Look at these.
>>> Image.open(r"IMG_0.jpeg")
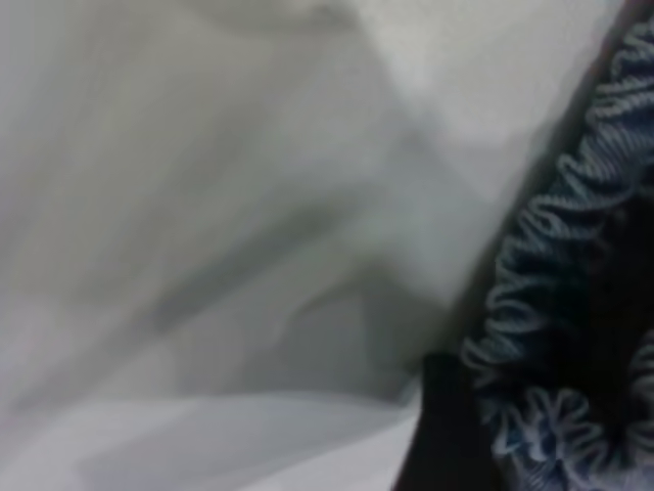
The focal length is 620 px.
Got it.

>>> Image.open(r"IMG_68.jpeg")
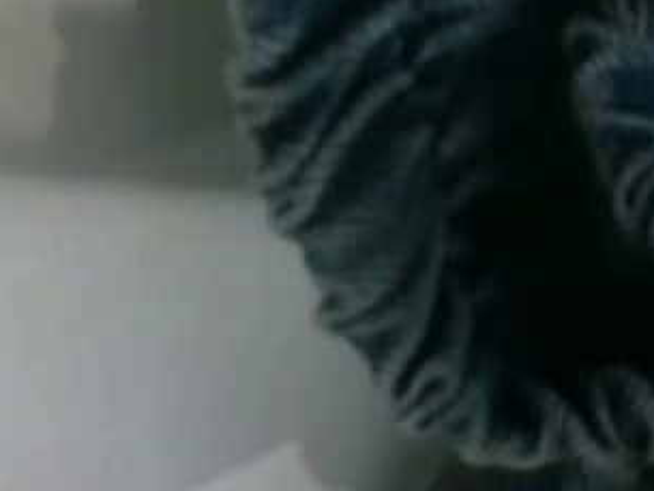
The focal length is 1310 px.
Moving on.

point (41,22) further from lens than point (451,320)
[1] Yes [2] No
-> 2
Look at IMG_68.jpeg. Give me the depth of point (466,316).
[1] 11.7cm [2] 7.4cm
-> 1
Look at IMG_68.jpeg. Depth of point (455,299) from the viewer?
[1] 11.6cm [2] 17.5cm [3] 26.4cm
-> 1
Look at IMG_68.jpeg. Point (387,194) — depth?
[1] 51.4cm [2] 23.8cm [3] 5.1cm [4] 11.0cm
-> 4
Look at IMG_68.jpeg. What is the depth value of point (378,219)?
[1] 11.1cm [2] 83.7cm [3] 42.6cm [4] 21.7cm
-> 1
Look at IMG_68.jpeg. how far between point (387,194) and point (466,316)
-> 1.4cm.
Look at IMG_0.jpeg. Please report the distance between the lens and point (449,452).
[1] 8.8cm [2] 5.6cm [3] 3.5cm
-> 1
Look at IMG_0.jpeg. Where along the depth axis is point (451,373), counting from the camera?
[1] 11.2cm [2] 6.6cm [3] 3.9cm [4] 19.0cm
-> 1
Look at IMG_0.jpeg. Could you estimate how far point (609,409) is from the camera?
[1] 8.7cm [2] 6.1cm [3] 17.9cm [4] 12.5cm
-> 4
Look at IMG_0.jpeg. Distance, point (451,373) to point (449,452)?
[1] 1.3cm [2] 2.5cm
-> 2
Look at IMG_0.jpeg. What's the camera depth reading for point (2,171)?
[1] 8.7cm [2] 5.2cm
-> 1
